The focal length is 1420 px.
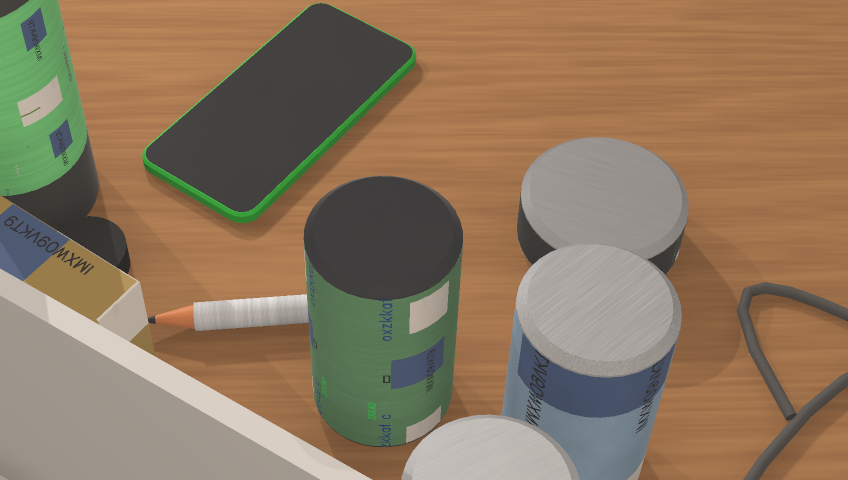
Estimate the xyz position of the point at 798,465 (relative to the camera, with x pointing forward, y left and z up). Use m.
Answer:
(0.661, -0.174, -0.105)

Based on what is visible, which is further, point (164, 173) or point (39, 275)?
point (164, 173)

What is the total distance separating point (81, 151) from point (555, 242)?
0.795ft

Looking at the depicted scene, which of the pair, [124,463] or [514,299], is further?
[514,299]

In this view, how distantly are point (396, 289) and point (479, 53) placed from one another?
295 millimetres

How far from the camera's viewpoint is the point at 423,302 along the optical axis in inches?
22.76

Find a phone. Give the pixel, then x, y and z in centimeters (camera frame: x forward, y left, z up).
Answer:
[279, 112], at (78.5, 8.0, 7.0)

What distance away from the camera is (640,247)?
69.6 centimetres

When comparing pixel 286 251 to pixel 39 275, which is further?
pixel 286 251

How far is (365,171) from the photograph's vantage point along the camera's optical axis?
2.526ft

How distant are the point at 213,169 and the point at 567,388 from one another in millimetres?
277

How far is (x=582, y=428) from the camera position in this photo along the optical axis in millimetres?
577

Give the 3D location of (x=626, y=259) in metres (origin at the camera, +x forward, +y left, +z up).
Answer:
(0.579, -0.082, -0.008)

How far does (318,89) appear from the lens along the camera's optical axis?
797mm

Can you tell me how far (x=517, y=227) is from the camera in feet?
2.420

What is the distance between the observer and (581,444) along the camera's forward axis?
0.587 m

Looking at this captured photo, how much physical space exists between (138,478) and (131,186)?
247mm

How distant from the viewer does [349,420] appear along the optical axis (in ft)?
2.116
